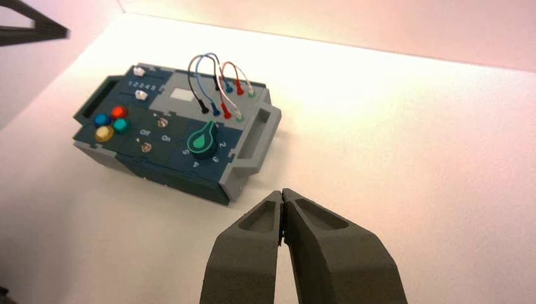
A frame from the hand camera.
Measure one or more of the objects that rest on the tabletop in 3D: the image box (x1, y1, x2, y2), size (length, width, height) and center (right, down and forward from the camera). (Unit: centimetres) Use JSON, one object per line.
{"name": "gray control box", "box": [74, 63, 281, 205], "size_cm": [39.0, 22.0, 11.0], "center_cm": [-17.5, -4.5, 51.7]}

